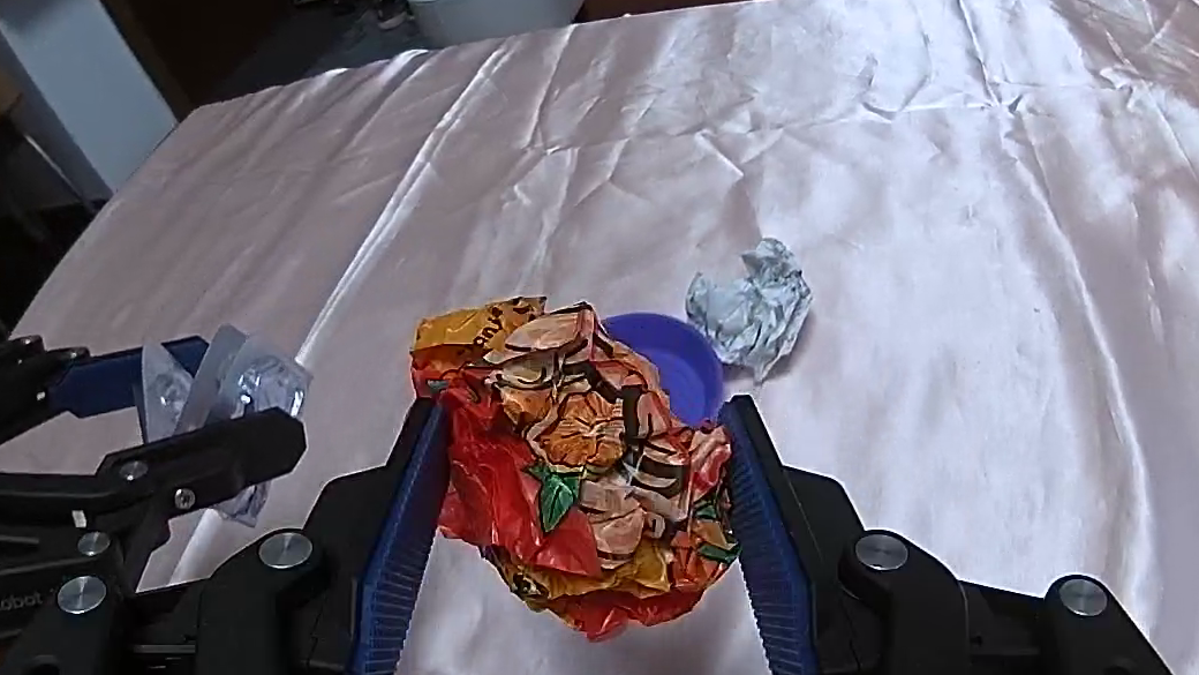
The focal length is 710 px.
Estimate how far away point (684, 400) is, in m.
0.273
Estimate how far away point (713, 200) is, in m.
0.349
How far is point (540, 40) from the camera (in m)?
0.549
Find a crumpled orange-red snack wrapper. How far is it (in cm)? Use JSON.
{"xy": [589, 466], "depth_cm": 11.1}
